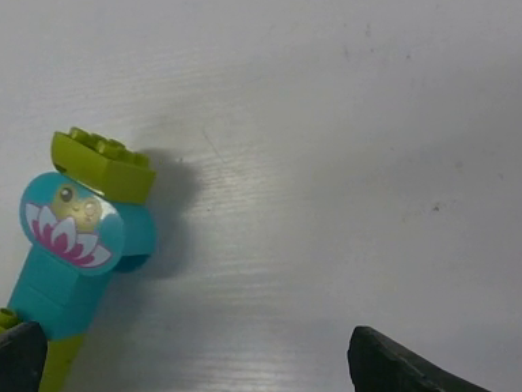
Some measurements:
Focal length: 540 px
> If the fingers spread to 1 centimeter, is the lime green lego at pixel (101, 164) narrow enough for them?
no
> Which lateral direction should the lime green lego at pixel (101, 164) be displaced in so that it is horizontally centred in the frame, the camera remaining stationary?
right
